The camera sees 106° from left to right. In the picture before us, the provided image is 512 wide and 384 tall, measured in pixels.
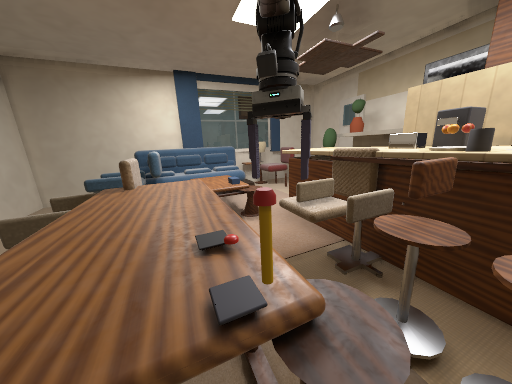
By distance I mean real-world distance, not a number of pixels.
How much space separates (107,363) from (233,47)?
14.011 ft

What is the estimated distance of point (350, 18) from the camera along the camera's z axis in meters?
2.793

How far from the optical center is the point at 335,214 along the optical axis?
4.990 feet

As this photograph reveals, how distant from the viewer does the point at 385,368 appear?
0.310m

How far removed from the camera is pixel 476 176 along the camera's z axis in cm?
113.3

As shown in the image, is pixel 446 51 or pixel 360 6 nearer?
pixel 360 6

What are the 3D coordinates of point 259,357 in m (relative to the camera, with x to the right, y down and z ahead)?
(0.017, 0.808, 0.941)

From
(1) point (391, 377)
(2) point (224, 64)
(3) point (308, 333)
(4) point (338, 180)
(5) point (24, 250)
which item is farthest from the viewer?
(2) point (224, 64)

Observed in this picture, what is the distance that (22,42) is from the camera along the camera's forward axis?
9.863ft

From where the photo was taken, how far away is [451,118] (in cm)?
145.8

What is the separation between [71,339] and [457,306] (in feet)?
6.271

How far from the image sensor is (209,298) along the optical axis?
0.391 metres

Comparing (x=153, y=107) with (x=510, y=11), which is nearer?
(x=510, y=11)

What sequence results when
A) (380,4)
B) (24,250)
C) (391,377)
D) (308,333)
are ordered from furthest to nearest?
(380,4)
(24,250)
(308,333)
(391,377)

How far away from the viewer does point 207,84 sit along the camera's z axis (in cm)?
472.1

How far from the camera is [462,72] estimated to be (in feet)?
8.779

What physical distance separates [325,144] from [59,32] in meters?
4.783

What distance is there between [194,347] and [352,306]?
0.336 metres

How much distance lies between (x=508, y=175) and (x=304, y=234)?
5.189 feet

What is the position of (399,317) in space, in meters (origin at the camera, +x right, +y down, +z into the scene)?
(0.787, 0.688, 1.057)

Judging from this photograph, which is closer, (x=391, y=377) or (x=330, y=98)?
(x=391, y=377)

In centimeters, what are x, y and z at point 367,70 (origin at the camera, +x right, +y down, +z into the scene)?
(255.2, -278.1, 441.4)

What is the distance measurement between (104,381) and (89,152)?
5.214 meters
